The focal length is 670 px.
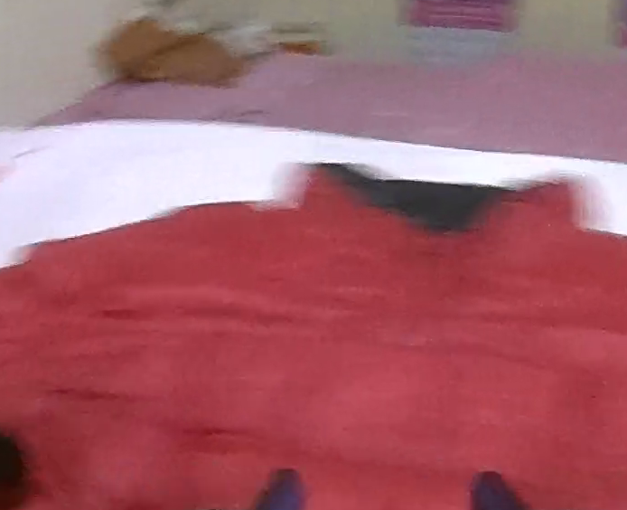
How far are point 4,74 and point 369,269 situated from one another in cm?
135.7

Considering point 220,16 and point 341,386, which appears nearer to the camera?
point 341,386

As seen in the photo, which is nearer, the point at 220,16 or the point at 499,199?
the point at 499,199

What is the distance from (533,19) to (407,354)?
221.4cm

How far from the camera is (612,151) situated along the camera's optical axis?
3.948ft

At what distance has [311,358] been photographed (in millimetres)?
296

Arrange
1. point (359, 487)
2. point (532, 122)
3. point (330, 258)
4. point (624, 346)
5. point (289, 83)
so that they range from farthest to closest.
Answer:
point (289, 83)
point (532, 122)
point (330, 258)
point (624, 346)
point (359, 487)

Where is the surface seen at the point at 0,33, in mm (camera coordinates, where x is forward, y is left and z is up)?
(1371, 717, 511)

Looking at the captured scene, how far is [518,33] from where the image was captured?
2.239 m

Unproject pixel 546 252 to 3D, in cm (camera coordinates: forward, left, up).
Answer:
(34.0, -12.1, 0.2)

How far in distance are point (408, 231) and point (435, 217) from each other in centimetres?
2.5

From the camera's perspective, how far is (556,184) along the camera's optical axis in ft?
1.245

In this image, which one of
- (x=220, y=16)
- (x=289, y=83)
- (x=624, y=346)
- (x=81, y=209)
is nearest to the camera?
(x=624, y=346)

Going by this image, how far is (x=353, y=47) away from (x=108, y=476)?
7.923 feet

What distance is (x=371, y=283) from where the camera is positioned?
0.337 m

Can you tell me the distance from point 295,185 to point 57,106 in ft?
4.497

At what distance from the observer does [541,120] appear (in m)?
1.359

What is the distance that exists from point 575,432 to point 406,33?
2335mm

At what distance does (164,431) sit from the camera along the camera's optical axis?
26.2cm

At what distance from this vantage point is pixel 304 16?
8.183ft

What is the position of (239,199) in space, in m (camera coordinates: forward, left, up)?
(0.452, 0.049, 0.037)

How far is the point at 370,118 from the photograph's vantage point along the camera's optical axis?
147.6 centimetres

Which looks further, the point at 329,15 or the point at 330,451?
the point at 329,15
